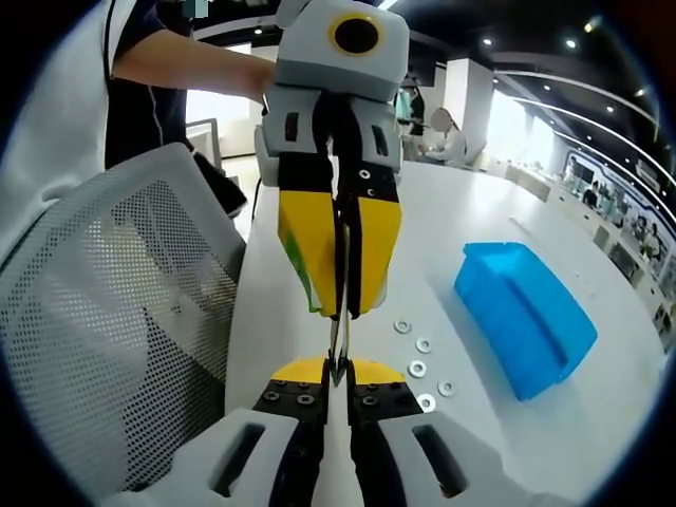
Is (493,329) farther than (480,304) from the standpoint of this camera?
No

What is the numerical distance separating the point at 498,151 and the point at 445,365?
477.3 centimetres

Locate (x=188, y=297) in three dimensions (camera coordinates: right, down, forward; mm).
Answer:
(-141, 36, 172)

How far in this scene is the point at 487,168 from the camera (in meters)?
2.648

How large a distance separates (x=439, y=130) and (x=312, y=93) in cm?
231.5

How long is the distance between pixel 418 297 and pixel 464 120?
13.564 ft

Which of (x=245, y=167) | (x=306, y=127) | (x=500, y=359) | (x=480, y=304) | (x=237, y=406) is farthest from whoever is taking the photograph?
(x=245, y=167)

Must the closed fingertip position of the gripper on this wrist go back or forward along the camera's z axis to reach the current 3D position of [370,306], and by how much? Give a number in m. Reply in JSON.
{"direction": "back", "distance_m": 0.042}

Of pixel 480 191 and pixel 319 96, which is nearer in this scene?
pixel 319 96

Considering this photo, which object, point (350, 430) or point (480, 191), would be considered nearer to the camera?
point (350, 430)

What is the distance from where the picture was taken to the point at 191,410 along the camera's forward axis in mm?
110

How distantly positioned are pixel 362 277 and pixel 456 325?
15.7cm

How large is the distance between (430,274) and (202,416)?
27.0 centimetres

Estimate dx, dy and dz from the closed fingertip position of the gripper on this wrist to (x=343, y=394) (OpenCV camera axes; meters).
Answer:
(-0.001, 0.032, 0.008)

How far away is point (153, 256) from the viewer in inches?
5.72

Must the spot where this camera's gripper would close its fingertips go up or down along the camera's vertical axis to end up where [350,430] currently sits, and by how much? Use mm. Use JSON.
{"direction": "down", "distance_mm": 49}

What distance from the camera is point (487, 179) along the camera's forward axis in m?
0.792

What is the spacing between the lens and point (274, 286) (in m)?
0.216

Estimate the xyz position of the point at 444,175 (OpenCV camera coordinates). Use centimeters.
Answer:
(35.5, -28.2, 66.7)

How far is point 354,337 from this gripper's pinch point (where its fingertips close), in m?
0.050

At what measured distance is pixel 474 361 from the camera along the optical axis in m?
0.153

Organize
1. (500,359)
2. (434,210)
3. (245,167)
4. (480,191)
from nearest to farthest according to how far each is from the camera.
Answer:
(500,359) < (434,210) < (480,191) < (245,167)

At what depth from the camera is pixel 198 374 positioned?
137mm

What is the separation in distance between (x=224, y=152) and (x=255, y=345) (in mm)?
4352

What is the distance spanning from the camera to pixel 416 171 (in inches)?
25.64

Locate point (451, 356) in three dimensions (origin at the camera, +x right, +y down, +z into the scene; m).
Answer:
(0.095, 0.083, 0.159)

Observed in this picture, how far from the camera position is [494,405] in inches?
4.60
